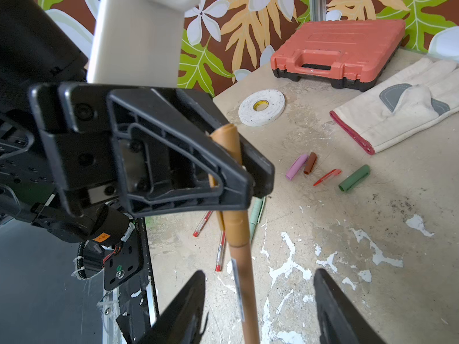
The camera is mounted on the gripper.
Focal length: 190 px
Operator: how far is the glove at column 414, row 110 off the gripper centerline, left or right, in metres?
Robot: 0.274 m right
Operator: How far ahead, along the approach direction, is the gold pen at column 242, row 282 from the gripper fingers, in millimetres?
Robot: 8 mm
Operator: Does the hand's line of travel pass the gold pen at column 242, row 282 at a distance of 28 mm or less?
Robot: Yes
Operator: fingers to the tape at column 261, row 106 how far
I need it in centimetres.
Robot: 44.9 cm
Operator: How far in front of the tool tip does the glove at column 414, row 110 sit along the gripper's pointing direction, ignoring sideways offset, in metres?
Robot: 0.289 m
